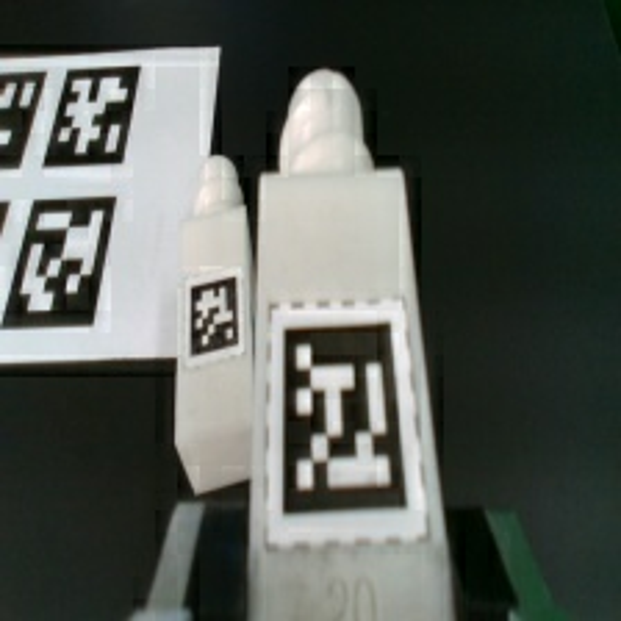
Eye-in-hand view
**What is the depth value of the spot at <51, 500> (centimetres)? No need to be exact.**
It's 19 centimetres away.

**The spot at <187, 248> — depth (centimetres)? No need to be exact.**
I'd estimate 20 centimetres.

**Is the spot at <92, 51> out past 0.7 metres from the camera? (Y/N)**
N

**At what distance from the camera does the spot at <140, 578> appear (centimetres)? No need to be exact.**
Roughly 18 centimetres.

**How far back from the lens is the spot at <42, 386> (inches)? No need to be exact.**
Looks like 8 inches.

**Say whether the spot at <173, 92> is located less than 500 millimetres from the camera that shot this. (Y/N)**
Y

